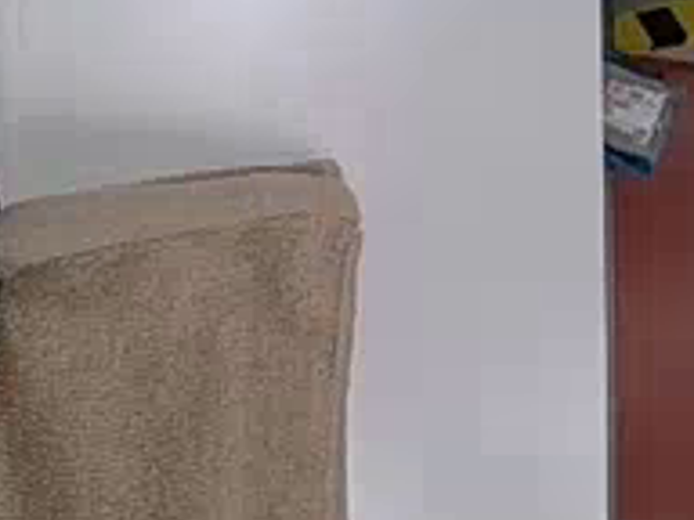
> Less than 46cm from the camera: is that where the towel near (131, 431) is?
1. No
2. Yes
2
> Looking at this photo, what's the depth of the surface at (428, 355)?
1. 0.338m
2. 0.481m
1
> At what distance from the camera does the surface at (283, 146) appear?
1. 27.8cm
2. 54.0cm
1
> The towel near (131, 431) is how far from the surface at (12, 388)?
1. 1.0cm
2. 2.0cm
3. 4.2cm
3
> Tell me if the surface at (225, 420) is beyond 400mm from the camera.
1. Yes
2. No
2
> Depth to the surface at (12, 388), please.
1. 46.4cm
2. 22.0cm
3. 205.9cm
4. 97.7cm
2
